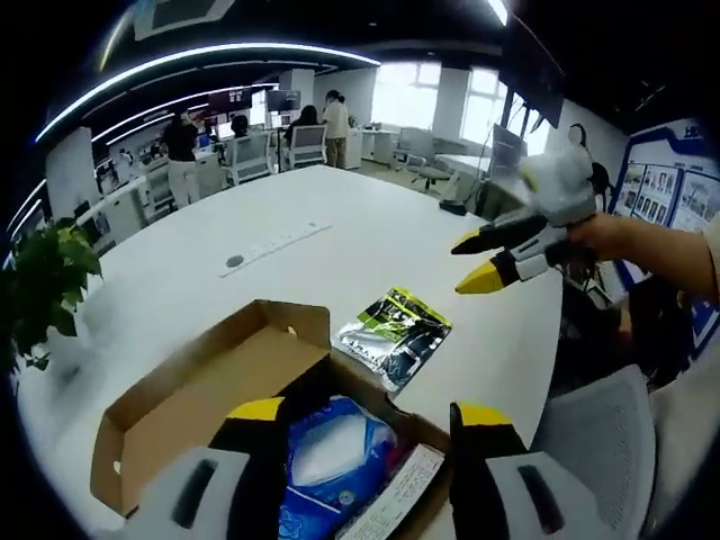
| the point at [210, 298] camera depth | 353 mm |
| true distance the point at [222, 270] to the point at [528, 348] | 590 mm |
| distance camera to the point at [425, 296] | 402 mm |
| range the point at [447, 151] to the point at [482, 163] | 2210 mm |
